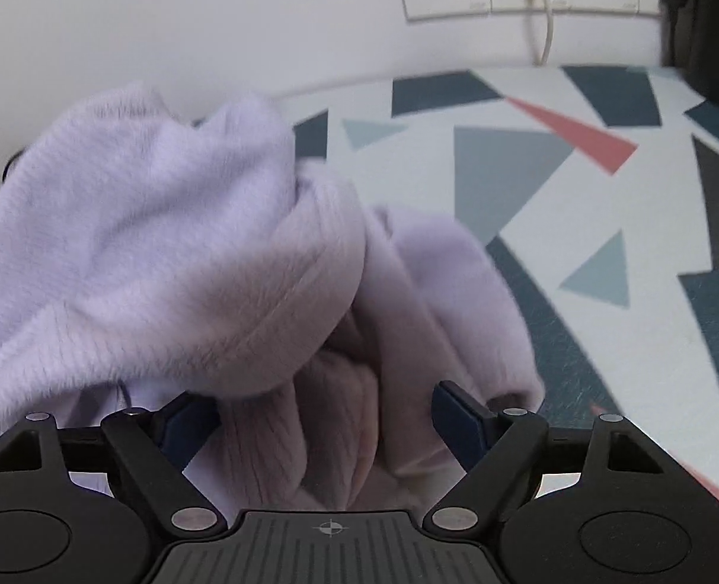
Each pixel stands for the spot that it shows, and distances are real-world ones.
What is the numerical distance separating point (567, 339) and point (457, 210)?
0.394ft

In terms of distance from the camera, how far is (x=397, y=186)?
327 mm

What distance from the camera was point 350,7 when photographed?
1.215 feet

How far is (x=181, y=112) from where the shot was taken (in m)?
0.460

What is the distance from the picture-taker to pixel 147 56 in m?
0.401

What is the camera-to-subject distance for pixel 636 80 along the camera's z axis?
0.360m

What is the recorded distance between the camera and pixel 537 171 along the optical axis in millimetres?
309

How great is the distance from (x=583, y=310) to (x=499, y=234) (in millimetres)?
77

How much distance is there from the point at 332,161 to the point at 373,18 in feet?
0.548

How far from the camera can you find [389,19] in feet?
1.249

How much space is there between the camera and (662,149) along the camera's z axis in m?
0.298

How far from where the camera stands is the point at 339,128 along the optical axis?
389mm

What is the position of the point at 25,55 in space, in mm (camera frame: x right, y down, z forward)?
(-401, -292, 369)

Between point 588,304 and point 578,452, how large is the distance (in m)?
0.184

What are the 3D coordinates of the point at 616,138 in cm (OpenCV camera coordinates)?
(22.1, -12.8, 31.5)

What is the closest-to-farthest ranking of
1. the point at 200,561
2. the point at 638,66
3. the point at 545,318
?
the point at 200,561 < the point at 545,318 < the point at 638,66

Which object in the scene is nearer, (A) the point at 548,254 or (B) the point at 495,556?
(B) the point at 495,556

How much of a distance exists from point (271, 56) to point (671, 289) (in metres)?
0.419

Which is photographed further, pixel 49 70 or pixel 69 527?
pixel 49 70

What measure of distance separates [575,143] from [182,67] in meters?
0.404

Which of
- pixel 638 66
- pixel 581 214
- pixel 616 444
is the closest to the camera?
pixel 616 444

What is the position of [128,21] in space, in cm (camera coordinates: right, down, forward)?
(-24.2, -29.3, 36.3)

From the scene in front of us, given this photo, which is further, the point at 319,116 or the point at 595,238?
the point at 319,116
